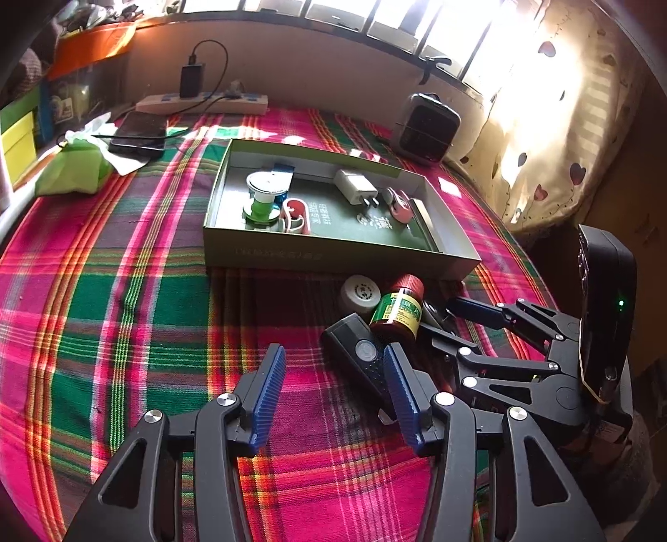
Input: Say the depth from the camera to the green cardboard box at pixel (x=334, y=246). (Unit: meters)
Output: approx. 0.17 m
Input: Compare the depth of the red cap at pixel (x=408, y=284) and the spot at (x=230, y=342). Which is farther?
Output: the red cap at pixel (x=408, y=284)
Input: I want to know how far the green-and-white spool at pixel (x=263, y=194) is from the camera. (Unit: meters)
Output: approx. 0.18 m
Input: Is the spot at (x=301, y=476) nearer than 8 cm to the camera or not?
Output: no
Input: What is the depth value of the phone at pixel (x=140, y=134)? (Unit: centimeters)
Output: approx. 21 cm
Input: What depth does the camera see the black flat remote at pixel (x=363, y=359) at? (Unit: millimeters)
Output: approx. 138 mm
